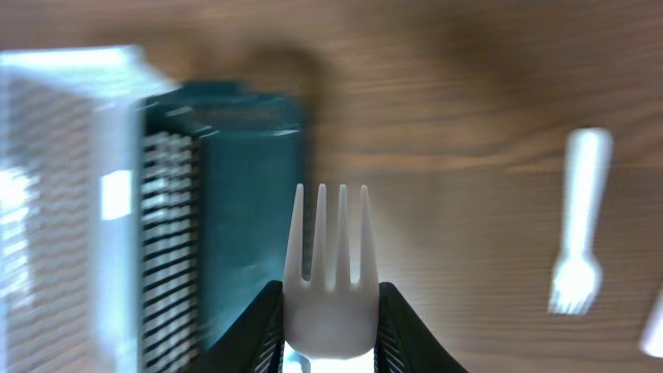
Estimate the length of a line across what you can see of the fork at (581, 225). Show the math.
Real size ≈ 15.9 cm
Opposite edges: (572, 312), (593, 128)
Size in pixels = √((593 - 572)² + (312 - 128)²) = 185 px
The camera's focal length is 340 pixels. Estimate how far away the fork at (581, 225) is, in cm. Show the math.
Depth = focal length · real size / size in pixels = 340 · 15.9 / 185 = 29.2 cm
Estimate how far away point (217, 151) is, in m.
0.325
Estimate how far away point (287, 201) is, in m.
0.320
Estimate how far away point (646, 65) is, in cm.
27.8
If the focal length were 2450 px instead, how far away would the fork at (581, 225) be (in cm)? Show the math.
Depth = focal length · real size / size in pixels = 2450 · 15.9 / 185 = 210.6 cm
